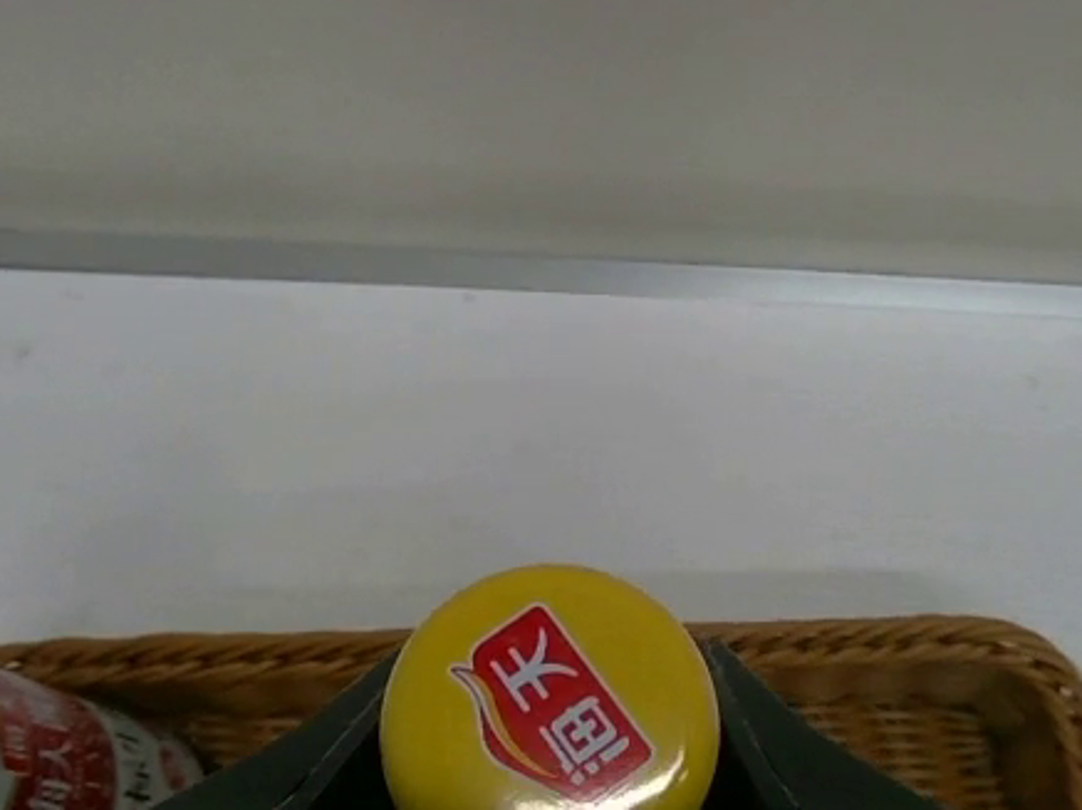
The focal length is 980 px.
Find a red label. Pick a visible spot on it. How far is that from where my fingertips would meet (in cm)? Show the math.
Where the fingertips would meet: at (560, 667), depth ≈ 14.9 cm
Red label: at (553, 724), depth ≈ 9.7 cm
Ahead = object depth - fingertip depth = 9.7 - 14.9 = -5.2 cm
Right of the fingertips ≈ 0.1 cm
Down from the fingertips ≈ -0.1 cm
Straight-line distance = √(ahead² + right² + down²) = √((-5.2)² + 0.1² + (-0.1)²) = 5.2 cm
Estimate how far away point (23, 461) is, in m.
0.43
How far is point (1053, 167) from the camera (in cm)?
38.7
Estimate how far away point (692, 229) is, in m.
0.45
